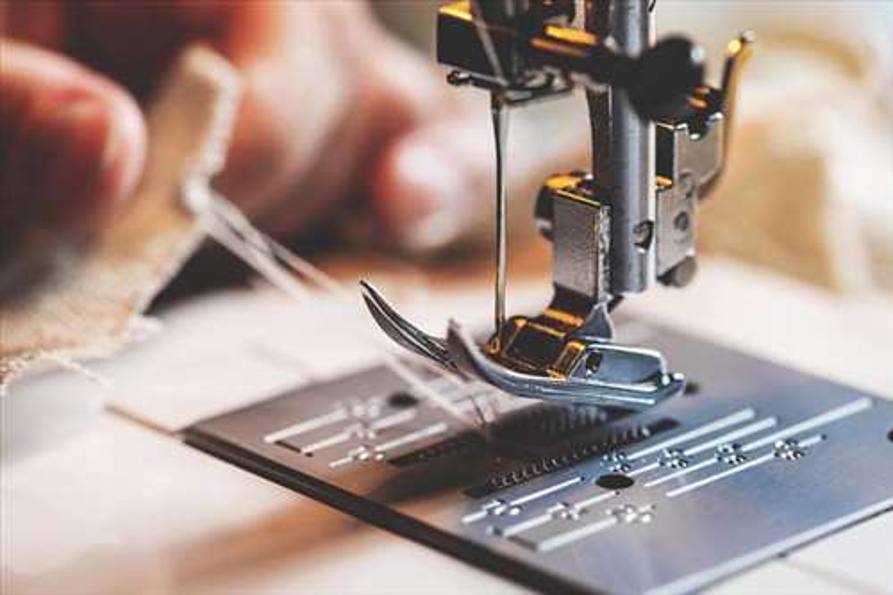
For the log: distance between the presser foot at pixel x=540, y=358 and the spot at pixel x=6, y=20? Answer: 9.2 cm.
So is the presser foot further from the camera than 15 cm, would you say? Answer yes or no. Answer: Yes.
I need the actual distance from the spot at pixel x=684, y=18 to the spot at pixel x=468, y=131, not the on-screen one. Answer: 5.8 cm.
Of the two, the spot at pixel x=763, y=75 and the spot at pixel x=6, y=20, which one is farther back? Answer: The spot at pixel x=763, y=75.
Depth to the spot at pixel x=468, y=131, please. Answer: 36.0 cm.
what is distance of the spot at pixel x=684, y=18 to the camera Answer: 40.3 cm.
